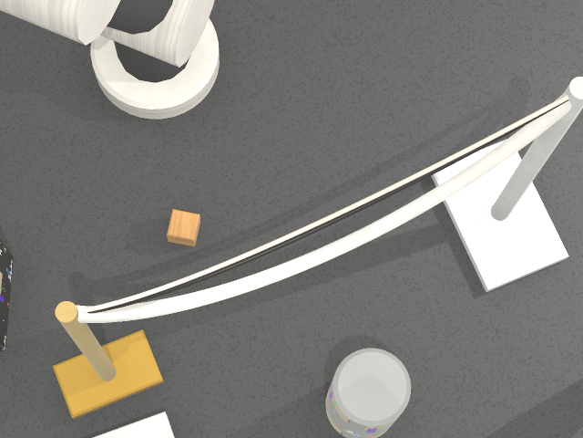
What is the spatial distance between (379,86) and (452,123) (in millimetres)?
81

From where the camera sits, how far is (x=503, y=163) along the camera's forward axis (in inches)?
49.55

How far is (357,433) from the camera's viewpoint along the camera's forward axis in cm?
114.4

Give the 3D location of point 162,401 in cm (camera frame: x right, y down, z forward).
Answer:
(-11.9, 16.8, 120.2)

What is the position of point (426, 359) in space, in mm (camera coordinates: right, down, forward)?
(127, 132, 1219)

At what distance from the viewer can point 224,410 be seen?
3.941ft

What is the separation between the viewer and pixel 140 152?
4.156 feet

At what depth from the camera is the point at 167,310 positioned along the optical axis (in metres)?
1.034

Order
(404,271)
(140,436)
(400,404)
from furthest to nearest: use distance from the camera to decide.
(404,271) → (140,436) → (400,404)

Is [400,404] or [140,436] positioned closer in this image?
[400,404]

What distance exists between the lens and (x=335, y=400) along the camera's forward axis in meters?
1.088

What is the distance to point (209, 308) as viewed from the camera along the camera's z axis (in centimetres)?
122.7

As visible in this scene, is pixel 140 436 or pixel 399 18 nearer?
pixel 140 436

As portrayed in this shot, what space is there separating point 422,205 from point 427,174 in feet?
0.288

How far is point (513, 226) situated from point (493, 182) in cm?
4.7

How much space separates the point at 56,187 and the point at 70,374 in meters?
0.186

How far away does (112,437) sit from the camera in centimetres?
116.1
